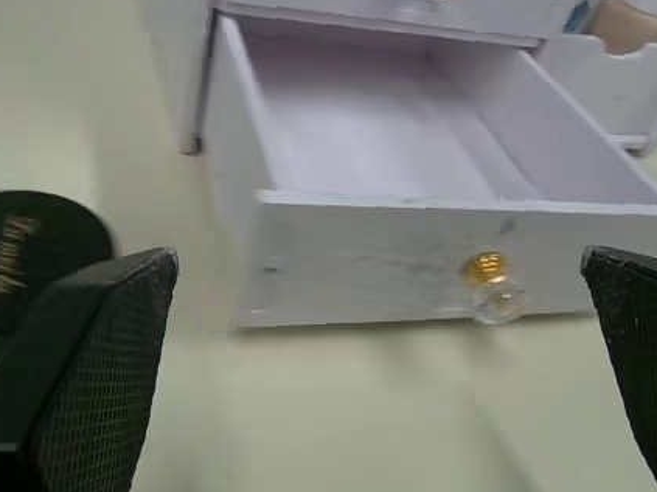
- the knob at [500, 295] est. width: 1.4 cm
- camera-nearest of the drawer at [376, 159] and the knob at [500, 295]: the knob
- the beige bottle depth: 33.5 cm
